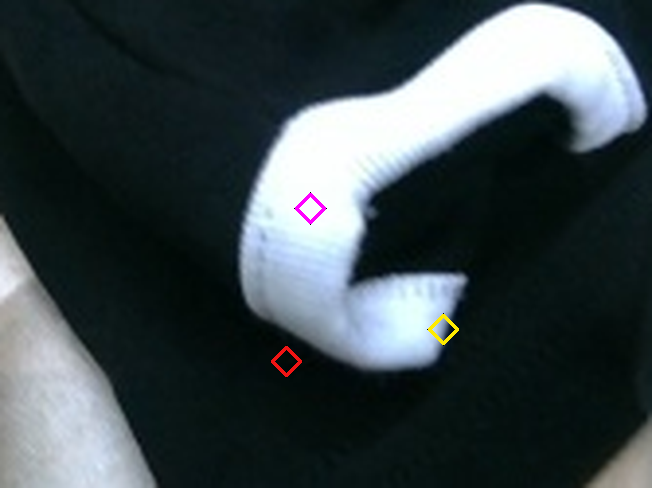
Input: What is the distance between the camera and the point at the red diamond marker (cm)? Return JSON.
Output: {"answer_cm": 9.2}
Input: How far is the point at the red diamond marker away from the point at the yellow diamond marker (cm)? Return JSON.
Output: {"answer_cm": 2.1}
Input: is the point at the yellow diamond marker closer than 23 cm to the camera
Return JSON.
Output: {"answer": true}
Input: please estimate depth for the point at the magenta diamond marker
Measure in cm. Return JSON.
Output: {"answer_cm": 8.3}
